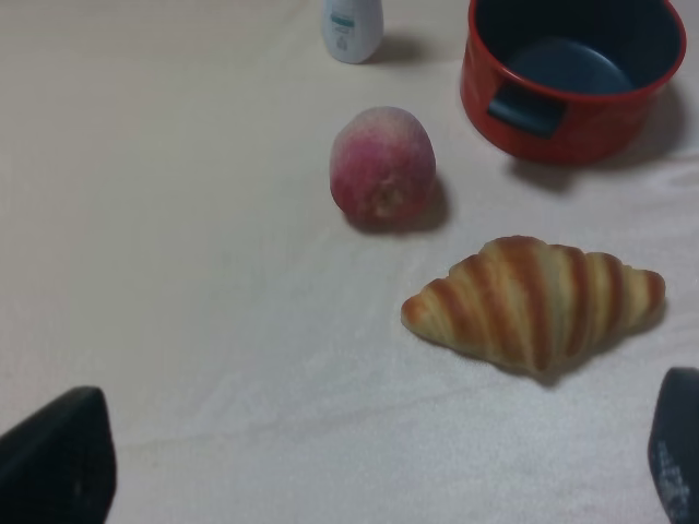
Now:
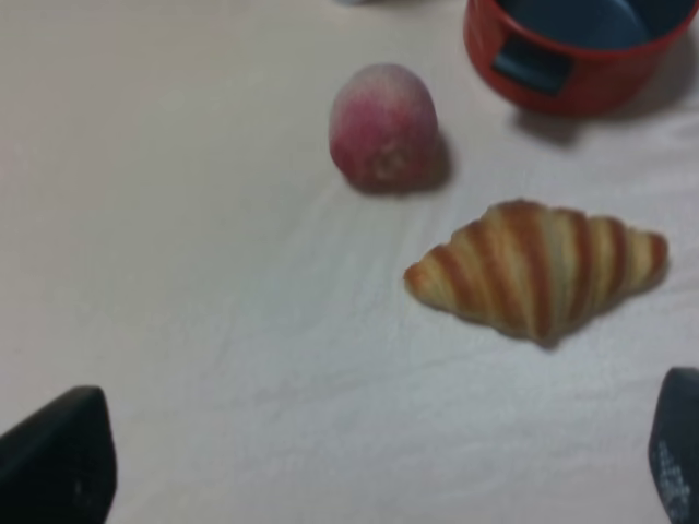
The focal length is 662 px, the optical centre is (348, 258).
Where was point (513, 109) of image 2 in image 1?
[509, 159]
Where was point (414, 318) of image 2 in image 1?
[411, 352]
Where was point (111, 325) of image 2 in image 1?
[104, 353]
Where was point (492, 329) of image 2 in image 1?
[490, 365]
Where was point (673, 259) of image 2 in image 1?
[670, 301]
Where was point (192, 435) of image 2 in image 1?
[180, 465]
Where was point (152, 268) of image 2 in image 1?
[149, 297]
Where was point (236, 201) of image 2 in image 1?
[236, 236]
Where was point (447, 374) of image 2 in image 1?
[444, 409]
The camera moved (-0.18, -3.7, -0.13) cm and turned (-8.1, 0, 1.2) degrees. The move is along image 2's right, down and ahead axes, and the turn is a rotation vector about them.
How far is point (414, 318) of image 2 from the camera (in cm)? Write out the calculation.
In image 1: (411, 352)
Lens distortion: small
Corrected for the turn = (411, 352) rotated by (8.1, 0, -1.2) degrees = (411, 256)
Parallax in y = 256 - 318 = -62 px
Pixels from centre = 256 - 258 = -2 px
Depth = (focal length × move down - pixels from centre × move ahead) / parallax = (662 × (-3.7) - (-2) × (-0.13)) / (-62) = (-2449.4 - 0.26) / (-62) = -2449.66 / (-62) = 39.5 cm
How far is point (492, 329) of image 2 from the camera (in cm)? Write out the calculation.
In image 1: (490, 365)
Lens distortion: small
Corrected for the turn = (490, 365) rotated by (8.1, 0, -1.2) degrees = (489, 268)
Parallax in y = 268 - 329 = -61 px
Pixels from centre = 268 - 258 = 10 px
Depth = (focal length × move down - pixels from centre × move ahead) / parallax = (662 × (-3.7) - 10 × (-0.13)) / (-61) = (-2449.4 - (-1.3)) / (-61) = -2448.1 / (-61) = 40.1 cm
